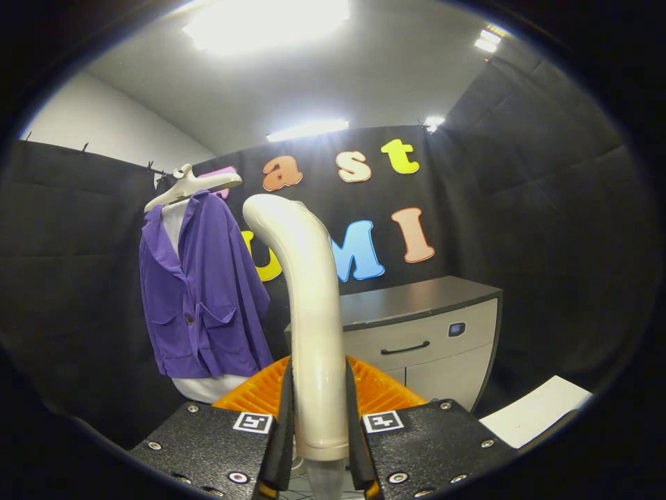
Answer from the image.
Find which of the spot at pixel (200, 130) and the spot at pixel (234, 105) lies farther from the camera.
The spot at pixel (200, 130)
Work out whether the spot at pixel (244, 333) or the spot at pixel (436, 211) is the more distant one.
The spot at pixel (436, 211)
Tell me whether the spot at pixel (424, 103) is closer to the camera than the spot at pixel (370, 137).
No
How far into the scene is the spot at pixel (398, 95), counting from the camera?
7.1 feet
